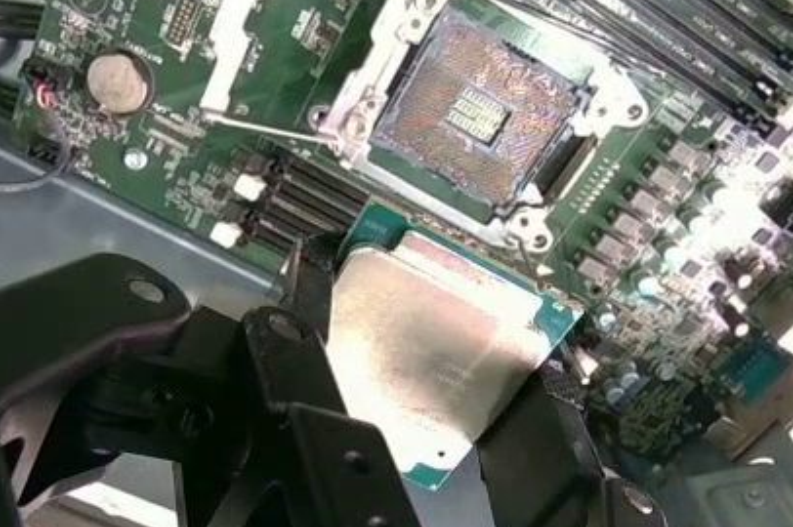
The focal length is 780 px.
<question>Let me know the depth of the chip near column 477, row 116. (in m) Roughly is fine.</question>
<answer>It's roughly 0.27m from the lens.</answer>
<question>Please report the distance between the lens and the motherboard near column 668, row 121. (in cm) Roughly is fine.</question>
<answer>It's 27cm away.</answer>
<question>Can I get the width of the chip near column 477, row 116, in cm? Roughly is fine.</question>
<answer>About 6cm, judging by the image.</answer>
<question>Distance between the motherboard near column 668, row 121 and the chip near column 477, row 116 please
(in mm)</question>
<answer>Estimated: 68mm.</answer>
